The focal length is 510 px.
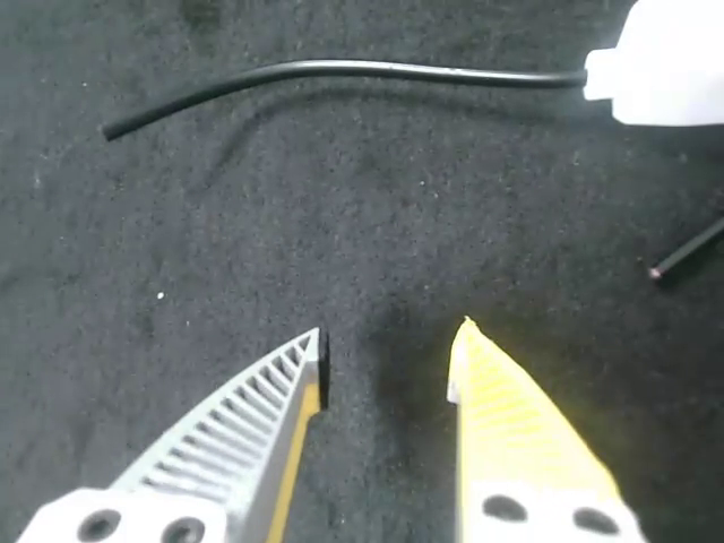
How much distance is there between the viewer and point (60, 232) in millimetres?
172

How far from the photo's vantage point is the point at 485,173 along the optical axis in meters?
0.136

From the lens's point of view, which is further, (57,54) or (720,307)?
(57,54)

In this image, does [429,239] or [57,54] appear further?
[57,54]

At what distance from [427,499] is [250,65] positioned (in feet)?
0.438

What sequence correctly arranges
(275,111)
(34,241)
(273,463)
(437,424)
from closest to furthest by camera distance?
(273,463) < (437,424) < (275,111) < (34,241)

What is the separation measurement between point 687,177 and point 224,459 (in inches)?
4.79

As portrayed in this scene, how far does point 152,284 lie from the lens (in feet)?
0.526

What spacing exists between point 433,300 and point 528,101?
2.27 inches

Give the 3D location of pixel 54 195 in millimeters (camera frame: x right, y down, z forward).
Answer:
(-99, -23, 173)

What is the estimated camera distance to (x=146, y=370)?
15.8cm

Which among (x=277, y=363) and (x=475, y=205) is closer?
(x=277, y=363)

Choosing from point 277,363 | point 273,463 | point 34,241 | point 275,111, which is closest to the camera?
point 273,463

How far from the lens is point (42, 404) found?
0.168 meters

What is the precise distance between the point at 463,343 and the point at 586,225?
0.045m

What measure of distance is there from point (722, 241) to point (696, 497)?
6.0 cm

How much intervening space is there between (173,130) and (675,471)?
165 millimetres

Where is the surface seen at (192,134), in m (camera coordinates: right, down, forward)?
(-0.049, -0.041, 0.161)

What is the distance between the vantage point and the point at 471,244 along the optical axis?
0.135m

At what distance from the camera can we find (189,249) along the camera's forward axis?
0.158 meters

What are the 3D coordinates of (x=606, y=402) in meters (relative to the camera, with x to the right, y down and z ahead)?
(0.062, 0.033, 0.124)

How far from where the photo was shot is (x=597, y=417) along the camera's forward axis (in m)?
0.124

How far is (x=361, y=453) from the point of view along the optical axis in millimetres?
138
